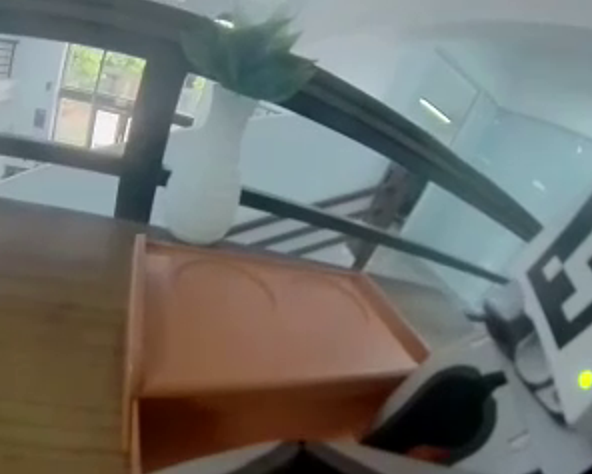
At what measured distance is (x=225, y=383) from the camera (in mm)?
151

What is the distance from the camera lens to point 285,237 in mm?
2378

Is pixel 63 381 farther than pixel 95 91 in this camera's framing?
No

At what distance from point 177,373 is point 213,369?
0.071ft

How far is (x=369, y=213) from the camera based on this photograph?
263.0 cm

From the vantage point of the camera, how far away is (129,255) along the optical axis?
32.5 centimetres

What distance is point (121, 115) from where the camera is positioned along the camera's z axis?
655.0 centimetres

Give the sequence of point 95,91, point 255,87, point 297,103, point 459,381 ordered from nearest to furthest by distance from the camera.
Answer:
point 459,381
point 255,87
point 297,103
point 95,91

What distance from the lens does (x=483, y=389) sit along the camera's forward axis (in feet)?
0.432

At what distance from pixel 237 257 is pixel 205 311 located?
8.4cm

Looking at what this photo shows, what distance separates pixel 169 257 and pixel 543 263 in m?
0.238

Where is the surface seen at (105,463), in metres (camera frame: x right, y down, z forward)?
(-0.119, 0.134, 0.132)

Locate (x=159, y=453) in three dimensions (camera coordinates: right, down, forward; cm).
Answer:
(-8.3, 12.6, 14.1)

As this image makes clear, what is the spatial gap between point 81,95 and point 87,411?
819.7 centimetres

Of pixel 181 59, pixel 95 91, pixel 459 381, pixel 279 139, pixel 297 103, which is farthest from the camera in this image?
pixel 95 91

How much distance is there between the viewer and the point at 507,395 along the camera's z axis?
0.112 m

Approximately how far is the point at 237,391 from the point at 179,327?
0.054 m

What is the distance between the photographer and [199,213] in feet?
1.240

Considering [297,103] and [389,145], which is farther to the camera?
[389,145]

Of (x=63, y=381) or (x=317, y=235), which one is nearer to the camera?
(x=63, y=381)

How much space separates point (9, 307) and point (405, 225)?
4.953m

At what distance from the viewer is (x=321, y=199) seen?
7.814 ft

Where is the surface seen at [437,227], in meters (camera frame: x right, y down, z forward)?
(2.036, -0.187, 4.201)
